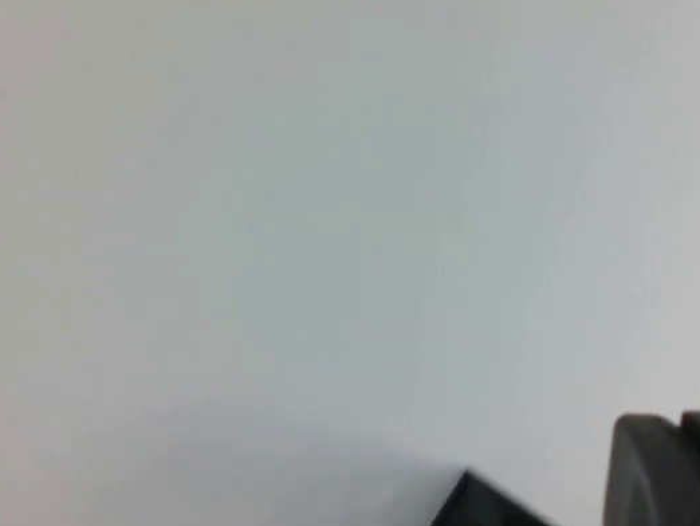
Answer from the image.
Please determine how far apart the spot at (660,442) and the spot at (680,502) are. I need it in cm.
1.5 cm.
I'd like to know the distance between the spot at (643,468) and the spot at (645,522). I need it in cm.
0.6 cm.
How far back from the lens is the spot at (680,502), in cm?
8.6 cm.
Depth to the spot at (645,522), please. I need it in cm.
9.6 cm.
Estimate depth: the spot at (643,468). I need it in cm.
9.6 cm.
